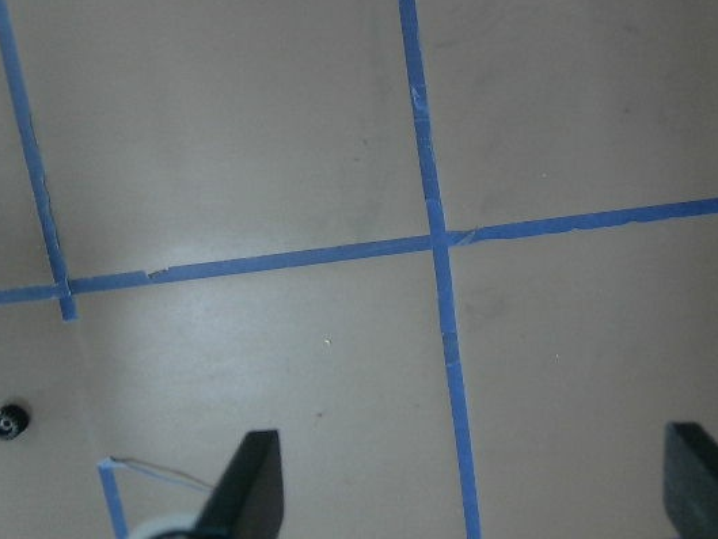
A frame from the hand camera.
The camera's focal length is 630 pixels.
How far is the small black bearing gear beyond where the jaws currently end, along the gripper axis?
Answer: To be level with the small black bearing gear, the gripper must still advance 0.245 m.
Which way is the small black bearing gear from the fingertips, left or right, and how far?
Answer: The lateral offset of the small black bearing gear from the gripper fingertips is 0.286 m to the left.
